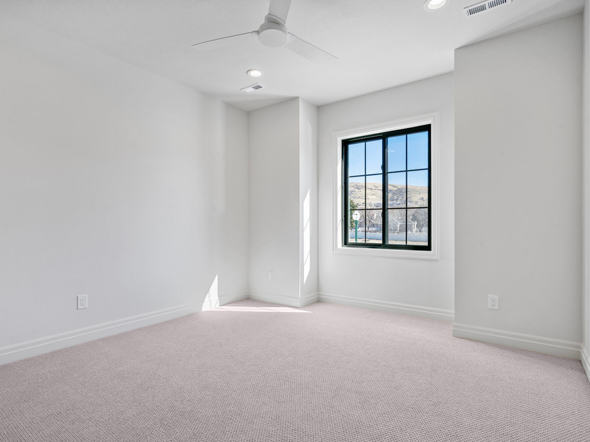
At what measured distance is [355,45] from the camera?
3054 millimetres

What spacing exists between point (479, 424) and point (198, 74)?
372cm

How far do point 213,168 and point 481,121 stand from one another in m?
2.91

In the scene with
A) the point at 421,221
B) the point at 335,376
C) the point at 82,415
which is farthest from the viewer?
the point at 421,221

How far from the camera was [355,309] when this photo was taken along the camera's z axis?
4187 millimetres

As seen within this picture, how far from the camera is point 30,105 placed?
2.66 meters

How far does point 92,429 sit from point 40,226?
1729 millimetres

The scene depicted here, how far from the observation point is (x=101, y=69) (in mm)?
3139

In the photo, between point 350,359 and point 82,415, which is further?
point 350,359

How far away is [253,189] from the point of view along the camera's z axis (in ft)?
15.7

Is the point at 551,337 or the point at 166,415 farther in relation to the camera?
the point at 551,337

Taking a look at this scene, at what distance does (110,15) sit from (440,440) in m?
3.43

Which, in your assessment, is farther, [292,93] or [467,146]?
[292,93]

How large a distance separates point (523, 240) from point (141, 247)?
345 centimetres

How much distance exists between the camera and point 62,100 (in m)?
2.86

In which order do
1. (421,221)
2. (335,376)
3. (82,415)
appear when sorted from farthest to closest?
(421,221)
(335,376)
(82,415)

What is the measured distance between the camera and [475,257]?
3.05m

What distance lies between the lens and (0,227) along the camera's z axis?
8.16ft

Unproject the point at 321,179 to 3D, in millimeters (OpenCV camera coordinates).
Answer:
(348, -549, 4636)

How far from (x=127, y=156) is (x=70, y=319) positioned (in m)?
1.56

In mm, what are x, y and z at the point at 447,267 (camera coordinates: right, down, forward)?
(1611, 496, 3722)

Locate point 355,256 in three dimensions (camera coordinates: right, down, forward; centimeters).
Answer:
(76, 45, 435)

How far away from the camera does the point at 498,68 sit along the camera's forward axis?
296 cm
